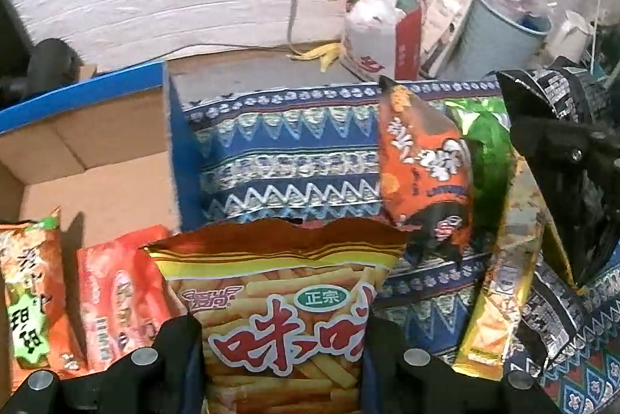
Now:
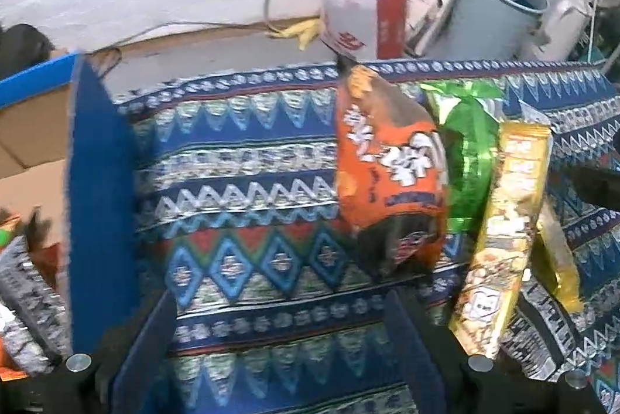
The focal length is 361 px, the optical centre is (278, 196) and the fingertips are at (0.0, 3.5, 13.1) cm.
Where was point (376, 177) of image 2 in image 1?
[417, 175]
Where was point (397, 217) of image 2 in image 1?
[437, 206]
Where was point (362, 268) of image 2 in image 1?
[404, 254]
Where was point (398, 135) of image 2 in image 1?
[433, 141]
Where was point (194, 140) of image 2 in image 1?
[256, 146]
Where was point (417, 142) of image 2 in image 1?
[449, 147]
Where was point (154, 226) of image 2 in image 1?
[223, 219]
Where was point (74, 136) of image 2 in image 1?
[171, 133]
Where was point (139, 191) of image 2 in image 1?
[205, 190]
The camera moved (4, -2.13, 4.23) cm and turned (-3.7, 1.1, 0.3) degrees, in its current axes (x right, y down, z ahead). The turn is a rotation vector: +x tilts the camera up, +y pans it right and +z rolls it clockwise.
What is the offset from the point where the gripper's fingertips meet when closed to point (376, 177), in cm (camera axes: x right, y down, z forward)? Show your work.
In image 1: (417, 175)
Lens distortion: too large to triangulate
Estimated depth ≈ 22.2 cm
Right of the camera ≈ 6.2 cm
Down from the camera ≈ -1.2 cm
Offset = (right, down, depth) − fingertips = (6.2, -1.2, 22.2) − (0.0, 3.5, 13.1) = (6.2, -4.7, 9.1) cm
Between the fingers? no
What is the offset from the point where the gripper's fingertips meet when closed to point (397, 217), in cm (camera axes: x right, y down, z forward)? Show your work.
In image 1: (437, 206)
Lens distortion: small
Corrected for the turn = (437, 206) rotated by (3.7, -1.1, -0.3) degrees = (429, 182)
Shift in y = 182 − 217 = -35 px
Pixels from centre = 182 − 196 = -14 px
Depth = (focal length × move down − pixels from centre × move ahead) / shift = (361 × (-2.13) − (-14) × 4.23) / (-35) = (-768.93 − (-59.22)) / (-35) = -709.71 / (-35) = 20.3 cm
Right of the camera ≈ 7.0 cm
Down from the camera ≈ 1.3 cm
Offset = (right, down, depth) − fingertips = (7.0, 1.3, 20.3) − (0.0, 3.5, 13.1) = (7.0, -2.2, 7.2) cm
Between the fingers? no
